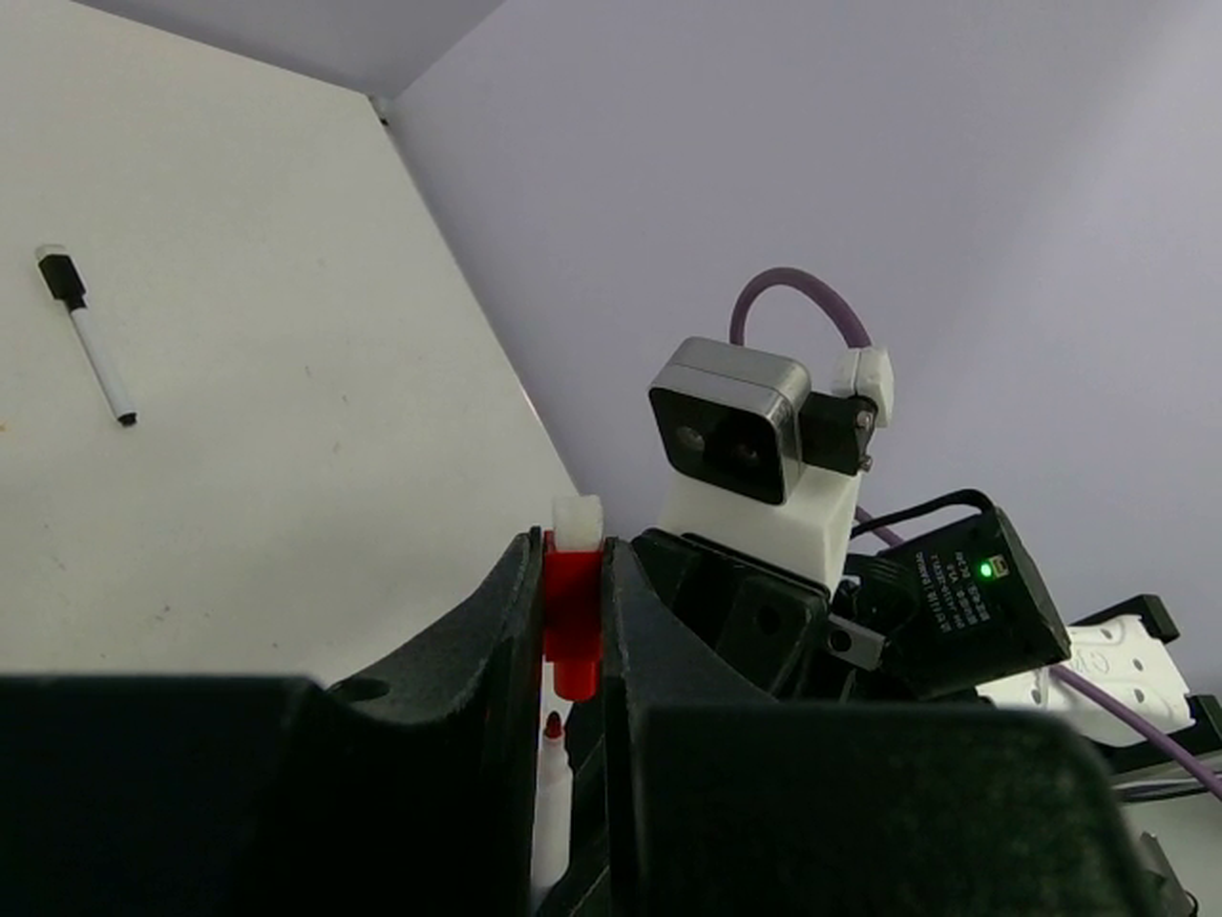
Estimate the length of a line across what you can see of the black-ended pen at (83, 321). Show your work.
True span: about 11.7 cm
Edge pixels: (45, 245), (134, 422)
Span in pixels = sqrt((134 - 45)^2 + (422 - 245)^2) = 198 px
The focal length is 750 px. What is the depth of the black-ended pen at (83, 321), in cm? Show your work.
Distance = focal length * true span / span in pixels = 750 * 11.7 / 198 = 44.3 cm
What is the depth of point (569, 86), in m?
0.79
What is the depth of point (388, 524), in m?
0.57
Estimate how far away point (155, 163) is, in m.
0.52
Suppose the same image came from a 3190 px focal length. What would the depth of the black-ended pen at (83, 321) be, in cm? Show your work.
Distance = focal length * true span / span in pixels = 3190 * 11.7 / 198 = 188.5 cm
